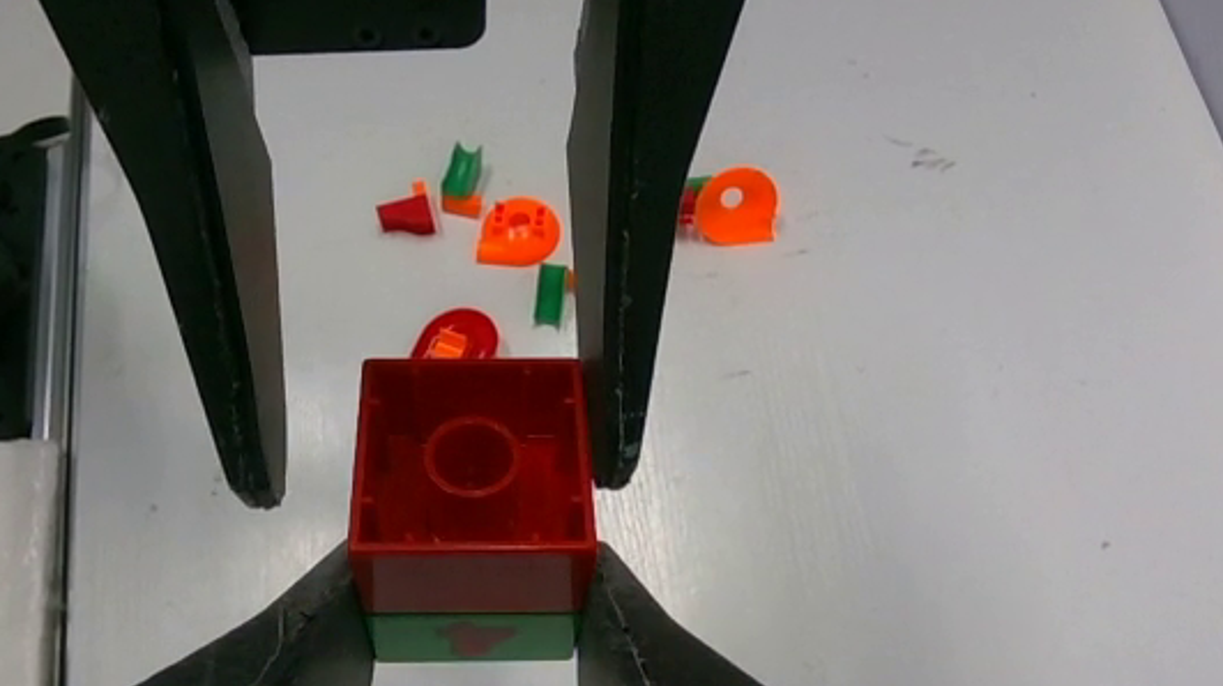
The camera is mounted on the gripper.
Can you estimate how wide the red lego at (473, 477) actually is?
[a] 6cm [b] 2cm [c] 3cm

[c]

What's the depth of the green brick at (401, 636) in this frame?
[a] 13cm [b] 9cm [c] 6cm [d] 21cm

[a]

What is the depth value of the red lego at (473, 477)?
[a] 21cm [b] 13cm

[b]

